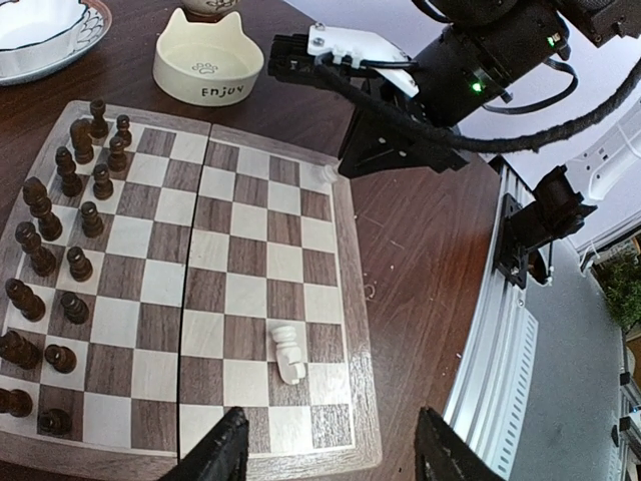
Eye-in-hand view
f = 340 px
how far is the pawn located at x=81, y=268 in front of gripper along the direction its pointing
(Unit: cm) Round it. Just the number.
9
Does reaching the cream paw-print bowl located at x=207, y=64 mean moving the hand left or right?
left
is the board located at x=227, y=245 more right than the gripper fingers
No
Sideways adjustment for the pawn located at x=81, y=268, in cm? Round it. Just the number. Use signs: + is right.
-16
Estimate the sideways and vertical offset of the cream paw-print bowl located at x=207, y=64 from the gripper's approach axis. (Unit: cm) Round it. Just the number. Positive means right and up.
(-15, 15)
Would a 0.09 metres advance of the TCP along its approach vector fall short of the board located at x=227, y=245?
Yes
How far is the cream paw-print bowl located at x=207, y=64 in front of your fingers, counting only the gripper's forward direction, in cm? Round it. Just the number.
34
